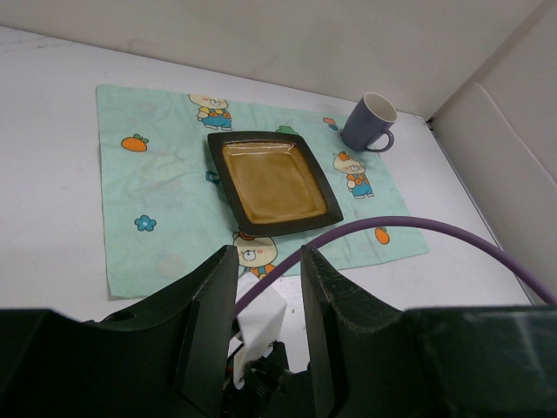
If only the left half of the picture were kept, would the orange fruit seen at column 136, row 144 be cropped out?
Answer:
no
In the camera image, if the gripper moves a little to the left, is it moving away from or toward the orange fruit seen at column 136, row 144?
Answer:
toward
